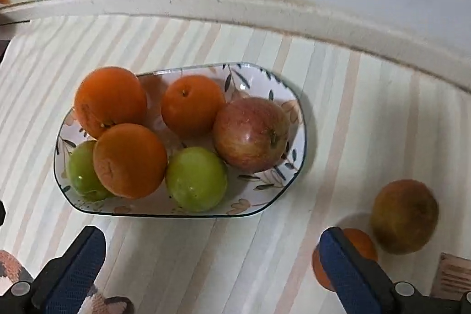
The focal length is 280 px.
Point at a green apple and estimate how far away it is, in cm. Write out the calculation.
Pixel: (196, 178)
Endpoints: (196, 146), (196, 211)
Apparent size = 211 − 146 = 65 px
Physical size ≈ 5.2 cm
Depth = focal length × physical size / apparent size = 280 × 5.2 / 65 = 22.4 cm
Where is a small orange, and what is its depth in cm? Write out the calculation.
Pixel: (191, 103)
Endpoints: (176, 134), (206, 77)
Apparent size = √((206 − 176)² + (134 − 77)²) = 64 px
Physical size ≈ 6.0 cm
Depth = focal length × physical size / apparent size = 280 × 6.0 / 64 = 26.2 cm
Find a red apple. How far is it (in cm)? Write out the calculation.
Pixel: (249, 128)
Endpoints: (213, 127), (286, 141)
Apparent size = √((286 − 213)² + (141 − 127)²) = 74 px
Physical size ≈ 6.2 cm
Depth = focal length × physical size / apparent size = 280 × 6.2 / 74 = 23.5 cm
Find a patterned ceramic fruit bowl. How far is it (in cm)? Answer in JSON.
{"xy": [249, 194], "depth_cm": 25.0}
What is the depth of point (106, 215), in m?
0.260
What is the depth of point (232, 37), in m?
0.334
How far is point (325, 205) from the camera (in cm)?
24.5
